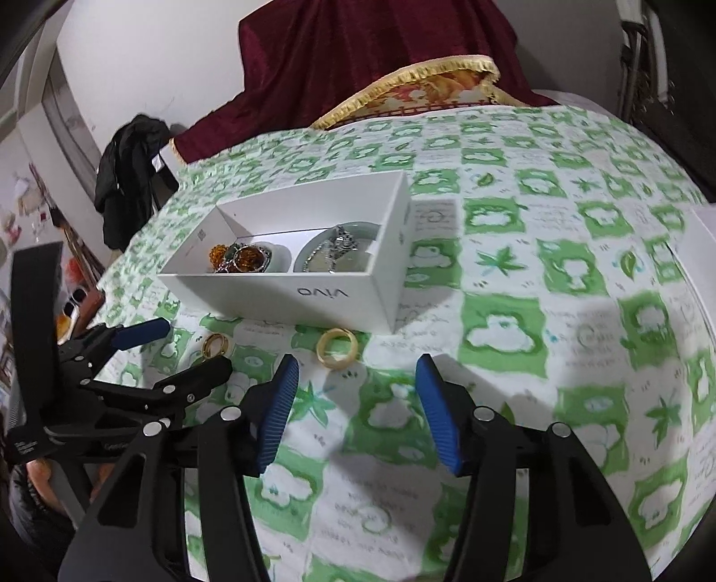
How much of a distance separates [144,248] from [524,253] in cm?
53.3

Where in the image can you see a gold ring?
[216,346]

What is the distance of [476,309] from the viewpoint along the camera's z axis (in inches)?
5.25

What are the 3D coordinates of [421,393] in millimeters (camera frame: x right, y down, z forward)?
(26, 40, 102)

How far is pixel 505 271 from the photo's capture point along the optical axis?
14.1 centimetres

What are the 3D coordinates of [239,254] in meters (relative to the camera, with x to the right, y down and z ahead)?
(-0.089, -0.030, 0.195)

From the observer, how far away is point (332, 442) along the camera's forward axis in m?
0.112

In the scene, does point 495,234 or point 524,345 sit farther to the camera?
point 495,234

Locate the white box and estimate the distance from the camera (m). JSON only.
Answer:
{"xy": [287, 289], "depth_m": 0.134}

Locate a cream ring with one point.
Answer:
[338, 348]

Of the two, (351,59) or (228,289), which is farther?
(351,59)

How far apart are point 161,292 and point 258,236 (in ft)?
0.431

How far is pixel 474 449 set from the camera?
6.0 cm

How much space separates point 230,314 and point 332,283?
0.344ft

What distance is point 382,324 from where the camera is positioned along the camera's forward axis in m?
0.136

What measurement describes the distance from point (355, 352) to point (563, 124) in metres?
0.395

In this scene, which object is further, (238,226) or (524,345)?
(238,226)

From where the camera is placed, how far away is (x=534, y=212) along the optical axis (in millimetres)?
160

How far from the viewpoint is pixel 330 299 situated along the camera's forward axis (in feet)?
0.429

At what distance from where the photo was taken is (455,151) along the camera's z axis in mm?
244
